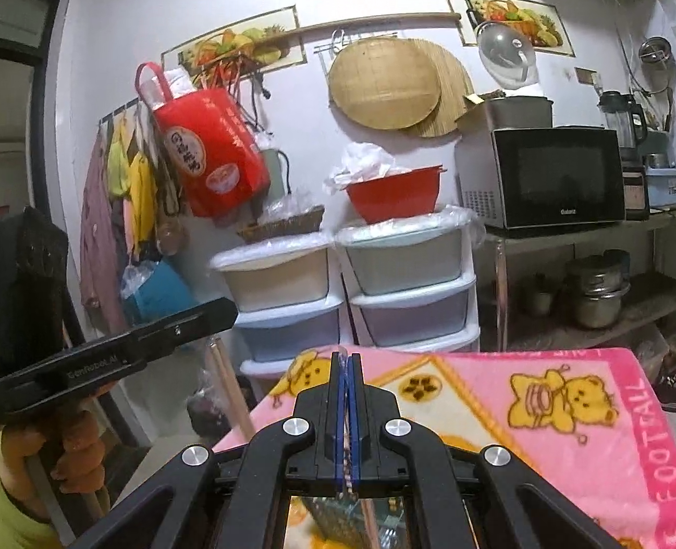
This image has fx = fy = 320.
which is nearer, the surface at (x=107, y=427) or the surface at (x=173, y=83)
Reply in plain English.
The surface at (x=173, y=83), I think.
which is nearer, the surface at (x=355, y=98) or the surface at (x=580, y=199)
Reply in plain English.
The surface at (x=580, y=199), I think.
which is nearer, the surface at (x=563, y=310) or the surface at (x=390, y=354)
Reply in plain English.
The surface at (x=390, y=354), I think.
